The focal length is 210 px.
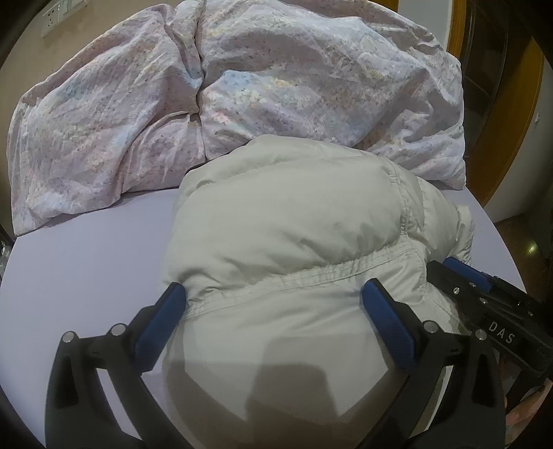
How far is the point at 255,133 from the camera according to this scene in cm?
27.4

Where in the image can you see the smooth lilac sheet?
(86, 249)

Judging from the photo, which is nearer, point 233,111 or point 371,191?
point 371,191

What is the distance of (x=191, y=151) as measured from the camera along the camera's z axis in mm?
288

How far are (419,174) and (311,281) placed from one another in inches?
14.54

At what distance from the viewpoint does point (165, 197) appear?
0.277 metres

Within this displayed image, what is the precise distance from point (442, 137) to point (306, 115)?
0.981ft

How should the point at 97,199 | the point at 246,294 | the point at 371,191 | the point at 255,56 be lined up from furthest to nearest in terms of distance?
the point at 97,199
the point at 255,56
the point at 371,191
the point at 246,294

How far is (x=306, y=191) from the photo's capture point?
10.8 centimetres

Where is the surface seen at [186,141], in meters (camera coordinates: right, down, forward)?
(-0.134, -0.126, 0.281)

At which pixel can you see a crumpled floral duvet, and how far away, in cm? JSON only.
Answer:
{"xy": [242, 86], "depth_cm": 24.9}

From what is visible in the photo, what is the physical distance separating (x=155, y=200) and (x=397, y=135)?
15.73 inches

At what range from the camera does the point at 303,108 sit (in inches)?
10.56

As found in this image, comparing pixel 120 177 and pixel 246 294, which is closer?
pixel 246 294

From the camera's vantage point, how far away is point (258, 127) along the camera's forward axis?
272 millimetres

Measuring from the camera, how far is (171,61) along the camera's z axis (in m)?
0.211

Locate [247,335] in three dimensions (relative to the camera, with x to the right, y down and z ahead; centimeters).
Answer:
(-1.2, 4.7, 8.2)

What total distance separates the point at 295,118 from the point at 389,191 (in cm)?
20.3

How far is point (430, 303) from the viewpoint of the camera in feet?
0.324
